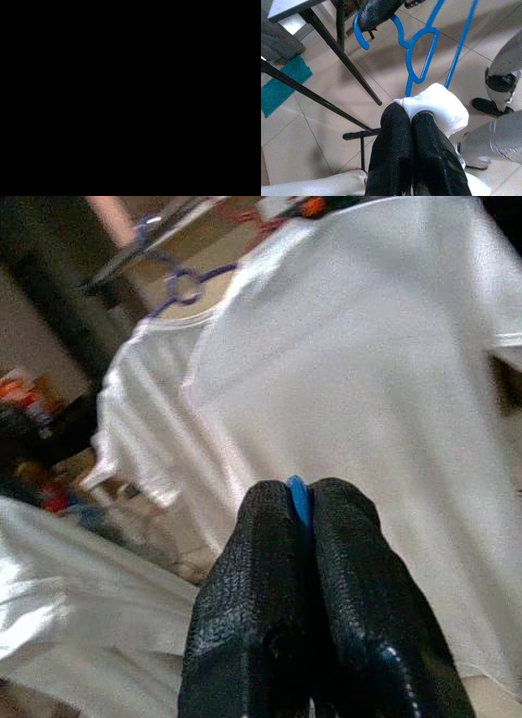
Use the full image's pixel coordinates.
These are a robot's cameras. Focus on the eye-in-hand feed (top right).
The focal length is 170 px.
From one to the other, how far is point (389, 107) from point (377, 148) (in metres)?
0.029

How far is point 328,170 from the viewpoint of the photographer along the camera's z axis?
95.7cm

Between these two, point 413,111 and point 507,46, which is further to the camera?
point 507,46

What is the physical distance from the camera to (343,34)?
68.9cm

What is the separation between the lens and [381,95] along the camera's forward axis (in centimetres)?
104.5

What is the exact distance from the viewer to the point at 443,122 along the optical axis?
9.6cm

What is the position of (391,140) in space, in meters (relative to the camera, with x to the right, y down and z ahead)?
(0.000, 0.017, 0.064)

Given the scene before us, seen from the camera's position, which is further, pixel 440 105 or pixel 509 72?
pixel 509 72

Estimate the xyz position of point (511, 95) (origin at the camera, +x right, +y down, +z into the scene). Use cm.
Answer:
(41.0, -0.8, 56.0)

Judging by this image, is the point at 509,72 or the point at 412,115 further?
the point at 509,72

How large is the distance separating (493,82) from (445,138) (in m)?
0.546

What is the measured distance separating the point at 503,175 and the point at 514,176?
0.124ft

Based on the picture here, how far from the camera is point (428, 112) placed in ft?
0.290

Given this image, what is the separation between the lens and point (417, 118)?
8.0 centimetres

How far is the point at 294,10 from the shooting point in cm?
42.2

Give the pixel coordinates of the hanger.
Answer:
[424, 61]

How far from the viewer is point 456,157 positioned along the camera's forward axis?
0.066 meters

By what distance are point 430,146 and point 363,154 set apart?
93.1 centimetres
